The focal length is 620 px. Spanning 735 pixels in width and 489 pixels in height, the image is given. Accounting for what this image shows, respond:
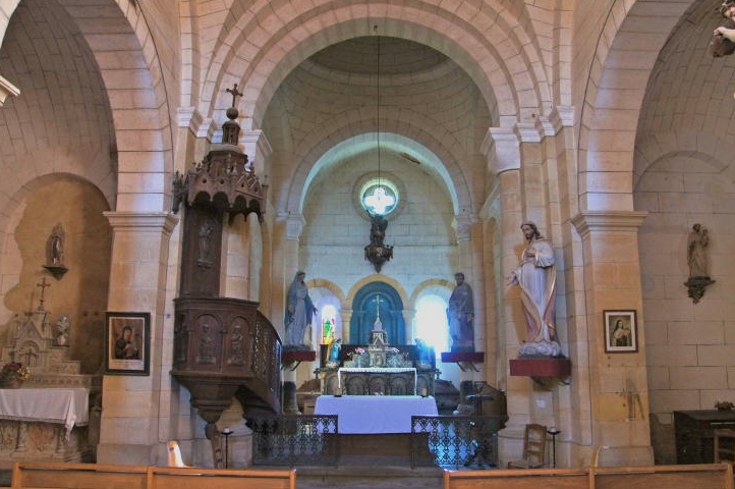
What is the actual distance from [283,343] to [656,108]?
8.19 metres

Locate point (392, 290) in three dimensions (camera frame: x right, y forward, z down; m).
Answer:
(0.71, 17.63, 1.31)

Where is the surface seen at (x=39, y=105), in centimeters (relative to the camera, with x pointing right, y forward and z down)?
(-455, 862, -193)

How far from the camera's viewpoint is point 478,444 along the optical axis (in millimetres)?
8434

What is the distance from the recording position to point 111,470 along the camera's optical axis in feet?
13.8

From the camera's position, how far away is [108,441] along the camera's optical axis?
7060 millimetres

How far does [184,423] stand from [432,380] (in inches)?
307

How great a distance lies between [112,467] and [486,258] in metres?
9.78

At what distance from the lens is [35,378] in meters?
8.03

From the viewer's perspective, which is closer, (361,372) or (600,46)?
(600,46)

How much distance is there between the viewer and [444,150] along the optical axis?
45.9ft

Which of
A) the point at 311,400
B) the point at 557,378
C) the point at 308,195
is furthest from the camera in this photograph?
the point at 308,195

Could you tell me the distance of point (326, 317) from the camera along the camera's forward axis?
17.7 metres

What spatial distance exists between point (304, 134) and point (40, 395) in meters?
8.11

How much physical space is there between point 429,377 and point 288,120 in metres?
6.63

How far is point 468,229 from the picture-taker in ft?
44.6

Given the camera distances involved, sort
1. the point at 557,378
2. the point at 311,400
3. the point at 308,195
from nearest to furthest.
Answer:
the point at 557,378, the point at 311,400, the point at 308,195

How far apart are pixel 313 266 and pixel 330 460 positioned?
31.7 feet

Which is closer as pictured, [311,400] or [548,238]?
[548,238]

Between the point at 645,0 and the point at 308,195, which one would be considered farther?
the point at 308,195

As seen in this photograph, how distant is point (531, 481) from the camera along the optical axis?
4206mm

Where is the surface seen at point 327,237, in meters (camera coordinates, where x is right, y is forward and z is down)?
(-1.15, 17.87, -0.19)

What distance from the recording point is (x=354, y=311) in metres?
17.4
